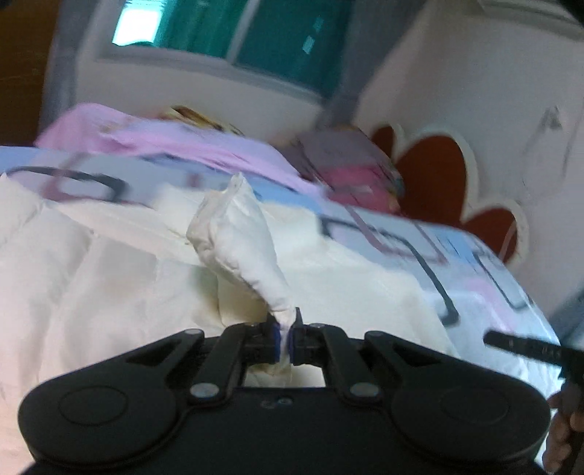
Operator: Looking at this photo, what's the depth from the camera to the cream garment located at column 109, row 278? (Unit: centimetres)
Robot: 19.3 centimetres
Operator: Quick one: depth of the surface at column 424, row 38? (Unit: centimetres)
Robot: 136.6 centimetres
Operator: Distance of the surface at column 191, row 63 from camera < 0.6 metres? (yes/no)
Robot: No
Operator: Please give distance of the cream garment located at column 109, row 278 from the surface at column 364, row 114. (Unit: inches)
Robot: 76.5 inches
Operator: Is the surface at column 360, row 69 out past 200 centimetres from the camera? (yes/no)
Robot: No
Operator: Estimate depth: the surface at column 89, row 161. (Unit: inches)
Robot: 13.9 inches
